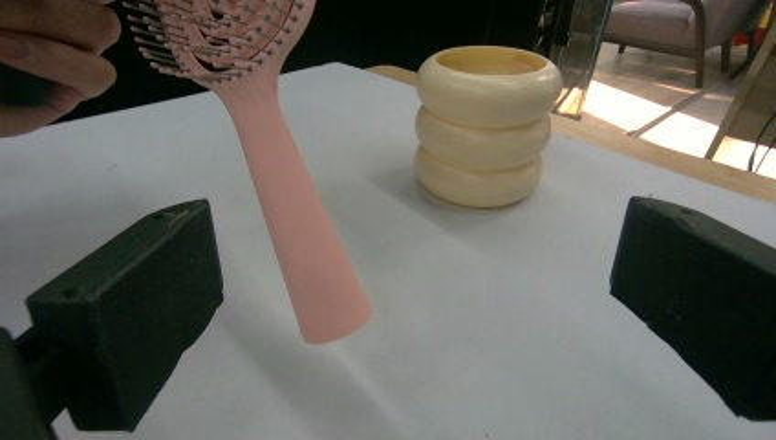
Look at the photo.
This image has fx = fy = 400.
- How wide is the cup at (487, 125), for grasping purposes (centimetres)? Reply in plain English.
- A gripper closing on the cup at (487, 125) needs an opening of about 9.5 centimetres.
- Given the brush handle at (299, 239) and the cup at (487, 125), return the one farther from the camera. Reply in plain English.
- Of the brush handle at (299, 239) and the cup at (487, 125), the camera is farther from the cup.
